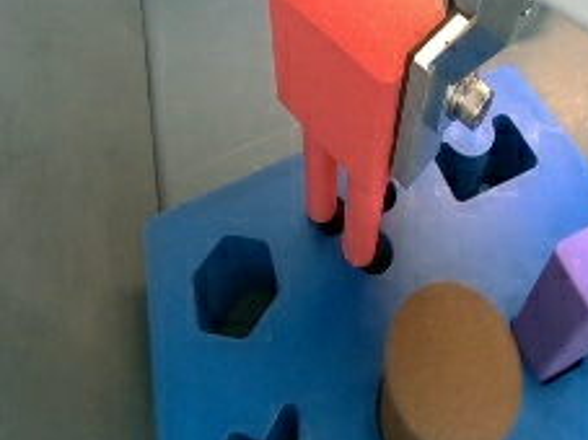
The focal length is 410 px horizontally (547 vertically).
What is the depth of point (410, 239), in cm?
20.0
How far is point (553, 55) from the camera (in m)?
0.323
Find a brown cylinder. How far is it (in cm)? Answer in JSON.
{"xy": [452, 384], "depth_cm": 12.0}
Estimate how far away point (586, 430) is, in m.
0.156
